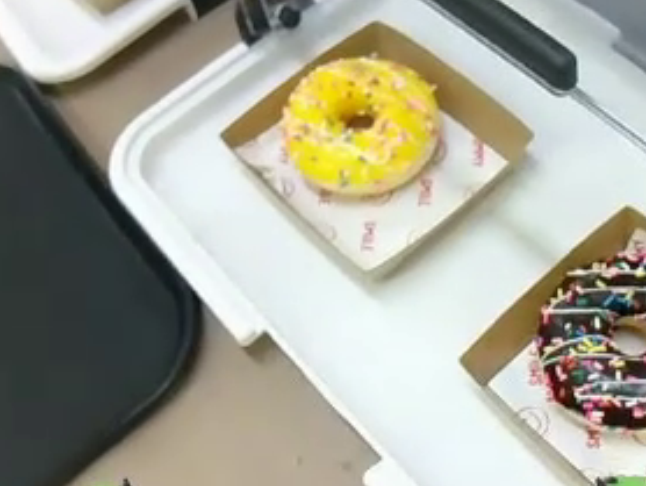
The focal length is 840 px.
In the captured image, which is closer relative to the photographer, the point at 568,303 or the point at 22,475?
the point at 568,303

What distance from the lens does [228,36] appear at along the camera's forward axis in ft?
1.98

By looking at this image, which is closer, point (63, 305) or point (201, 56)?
point (63, 305)

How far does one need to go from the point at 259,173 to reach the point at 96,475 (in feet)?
0.66

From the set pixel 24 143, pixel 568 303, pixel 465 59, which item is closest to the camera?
pixel 568 303

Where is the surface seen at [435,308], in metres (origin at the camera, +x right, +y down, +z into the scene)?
(0.061, 0.036, 0.455)

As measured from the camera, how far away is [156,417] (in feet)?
1.52

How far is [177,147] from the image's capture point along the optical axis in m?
0.54

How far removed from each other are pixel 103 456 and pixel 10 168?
232 millimetres

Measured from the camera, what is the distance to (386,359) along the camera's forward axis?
445 mm

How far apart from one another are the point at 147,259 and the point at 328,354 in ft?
0.45

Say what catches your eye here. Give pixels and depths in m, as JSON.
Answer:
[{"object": "sprinkled donut", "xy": [633, 338], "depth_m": 0.395}, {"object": "yellow donut", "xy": [363, 122], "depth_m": 0.513}]

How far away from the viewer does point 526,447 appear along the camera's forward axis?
0.41m

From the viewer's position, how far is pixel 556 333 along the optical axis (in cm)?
39.6

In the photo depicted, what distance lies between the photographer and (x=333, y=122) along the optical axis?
0.49 metres

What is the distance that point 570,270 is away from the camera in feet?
1.39

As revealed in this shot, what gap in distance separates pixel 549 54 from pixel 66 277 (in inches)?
13.89

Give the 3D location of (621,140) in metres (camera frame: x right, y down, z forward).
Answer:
(0.180, -0.062, 0.486)
